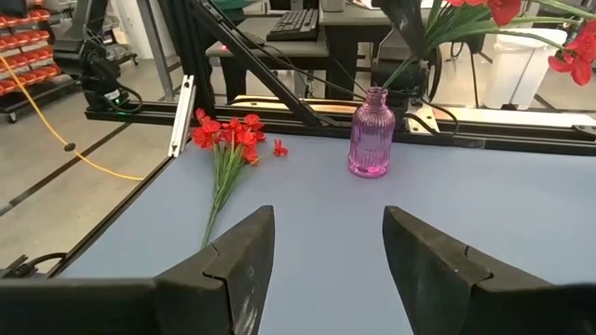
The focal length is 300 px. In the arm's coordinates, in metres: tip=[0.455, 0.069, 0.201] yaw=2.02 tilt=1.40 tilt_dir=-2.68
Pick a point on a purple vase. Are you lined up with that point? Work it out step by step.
Purple vase: at (370, 135)
Where the gripper would land if it went straight down: below the picture
Gap right in the picture ≈ 0.080 m
Gap up in the picture ≈ 0.309 m
Picture right, in the arm's axes = (cos(yaw), sin(yaw)) = (cos(2.02), sin(2.02)) = (-0.434, 0.901)
Picture up, in the arm's axes = (-sin(yaw), cos(yaw)) = (-0.901, -0.434)
Move = gap right * picture right + gap up * picture up = 0.080 * (-0.434, 0.901) + 0.309 * (-0.901, -0.434) = (-0.313, -0.062) m
Goal = tip + move = (0.455, 0.069) + (-0.313, -0.062) = (0.142, 0.007) m
Distance to move = sqrt((-0.313)^2 + (-0.062)^2) = 0.319 m
Lined up (within 0.02 m)? 0.319 >= 0.02, so no
